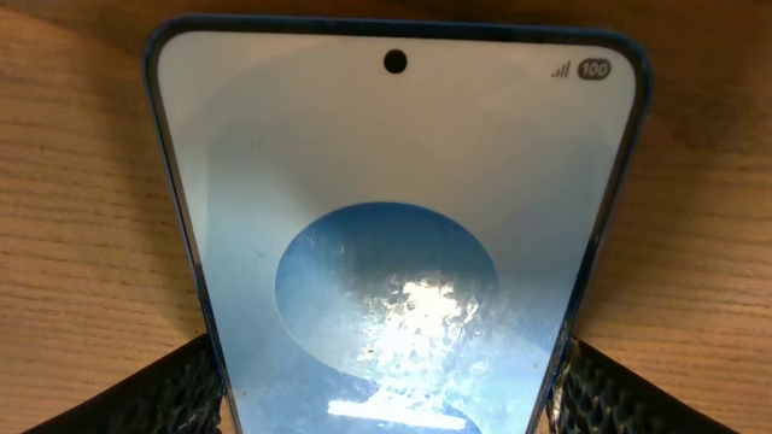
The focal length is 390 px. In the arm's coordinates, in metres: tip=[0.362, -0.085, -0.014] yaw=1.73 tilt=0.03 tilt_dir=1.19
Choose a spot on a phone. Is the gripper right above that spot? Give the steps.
Phone: at (398, 151)
Where the gripper would land: (385, 356)
Offset right in the image ≈ 0.002 m
Offset up in the image ≈ 0.054 m
Image right, in the arm's axes = (cos(yaw), sin(yaw)) = (cos(1.73), sin(1.73)) = (-0.159, 0.987)
Image up, in the arm's axes = (-sin(yaw), cos(yaw)) = (-0.987, -0.159)
Move = offset right × image right + offset up × image up = 0.002 × (-0.159, 0.987) + 0.054 × (-0.987, -0.159) = (-0.054, -0.007) m
Target = tip + move = (0.362, -0.085) + (-0.054, -0.007) = (0.308, -0.092) m
Length of the move = √((-0.054)² + (-0.007)²) = 0.054 m
Lined up (within 0.02 m)? 0.054 ≥ 0.02, so no
